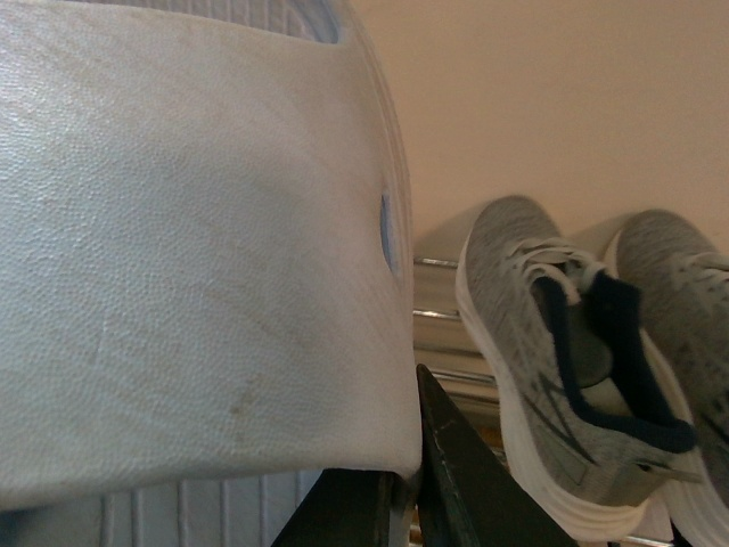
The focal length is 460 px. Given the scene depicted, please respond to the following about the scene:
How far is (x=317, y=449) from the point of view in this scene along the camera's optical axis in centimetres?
6.1

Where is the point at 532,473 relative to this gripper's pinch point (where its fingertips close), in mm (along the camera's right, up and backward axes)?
(93, -95, -172)

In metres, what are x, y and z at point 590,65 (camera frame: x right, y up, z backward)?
(0.153, 0.145, -0.305)

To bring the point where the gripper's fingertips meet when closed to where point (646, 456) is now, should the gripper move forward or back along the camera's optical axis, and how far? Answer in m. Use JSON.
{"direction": "forward", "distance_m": 0.105}

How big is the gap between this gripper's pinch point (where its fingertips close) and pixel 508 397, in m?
0.23

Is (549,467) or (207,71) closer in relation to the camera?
(207,71)

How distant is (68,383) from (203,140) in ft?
0.12

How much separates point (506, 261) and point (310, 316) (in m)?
0.29

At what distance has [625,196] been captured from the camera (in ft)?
1.24

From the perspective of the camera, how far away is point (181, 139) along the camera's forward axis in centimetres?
6.1

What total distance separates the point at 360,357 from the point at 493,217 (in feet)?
1.11

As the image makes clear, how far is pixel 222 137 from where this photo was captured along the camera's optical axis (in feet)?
0.20

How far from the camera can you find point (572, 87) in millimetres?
317

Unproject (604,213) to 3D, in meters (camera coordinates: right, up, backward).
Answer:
(0.208, 0.057, -0.393)

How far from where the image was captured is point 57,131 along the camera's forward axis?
5.8cm

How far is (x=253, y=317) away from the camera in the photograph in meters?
0.06

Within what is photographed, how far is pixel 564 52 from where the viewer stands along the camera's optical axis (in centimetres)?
30.1

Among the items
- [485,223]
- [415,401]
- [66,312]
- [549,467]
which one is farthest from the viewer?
[485,223]

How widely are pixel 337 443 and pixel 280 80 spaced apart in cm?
5.4

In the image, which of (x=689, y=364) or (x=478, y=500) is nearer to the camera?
(x=478, y=500)

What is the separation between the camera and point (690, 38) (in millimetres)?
284

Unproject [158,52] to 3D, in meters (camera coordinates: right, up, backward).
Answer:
(-0.029, 0.032, -0.063)

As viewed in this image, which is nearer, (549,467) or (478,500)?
(478,500)

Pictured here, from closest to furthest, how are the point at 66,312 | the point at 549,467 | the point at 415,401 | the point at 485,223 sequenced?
1. the point at 66,312
2. the point at 415,401
3. the point at 549,467
4. the point at 485,223

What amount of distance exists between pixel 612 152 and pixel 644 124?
2.8 cm

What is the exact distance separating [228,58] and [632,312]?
264 millimetres

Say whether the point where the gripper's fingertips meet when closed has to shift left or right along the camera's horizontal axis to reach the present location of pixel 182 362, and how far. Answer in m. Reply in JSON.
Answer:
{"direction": "left", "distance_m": 0.030}
